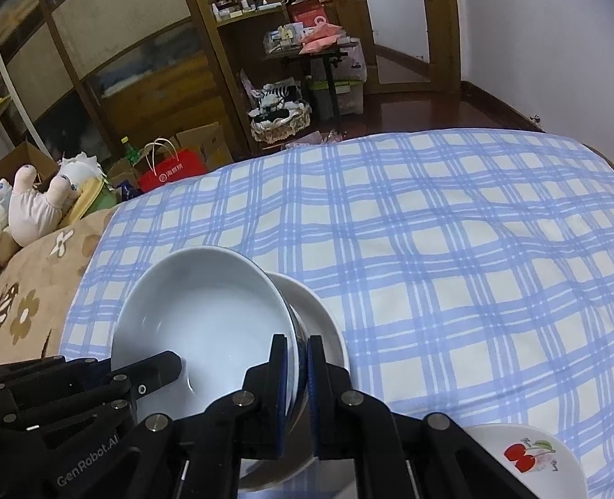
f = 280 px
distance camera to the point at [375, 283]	0.213m
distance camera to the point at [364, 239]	0.248m
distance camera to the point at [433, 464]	0.050m
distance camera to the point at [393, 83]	1.647m
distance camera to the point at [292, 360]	0.111m
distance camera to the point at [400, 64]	1.669m
